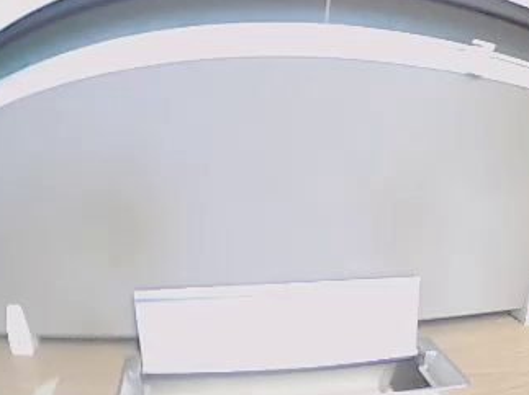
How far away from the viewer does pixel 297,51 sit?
43.5 centimetres.
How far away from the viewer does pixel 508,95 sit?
46.5 centimetres.
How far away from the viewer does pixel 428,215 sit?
48.5 centimetres.
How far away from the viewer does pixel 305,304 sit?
47.8 centimetres.
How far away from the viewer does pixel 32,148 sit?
42.3 centimetres.
